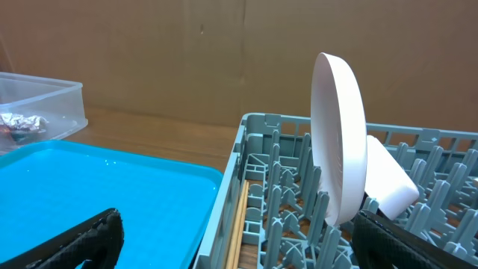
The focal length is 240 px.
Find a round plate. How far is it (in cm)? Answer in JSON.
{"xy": [337, 115], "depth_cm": 18.6}
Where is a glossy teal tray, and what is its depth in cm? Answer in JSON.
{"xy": [67, 179], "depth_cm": 40.7}
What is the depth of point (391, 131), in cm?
43.0
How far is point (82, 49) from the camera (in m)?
0.673
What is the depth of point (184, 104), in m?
0.664
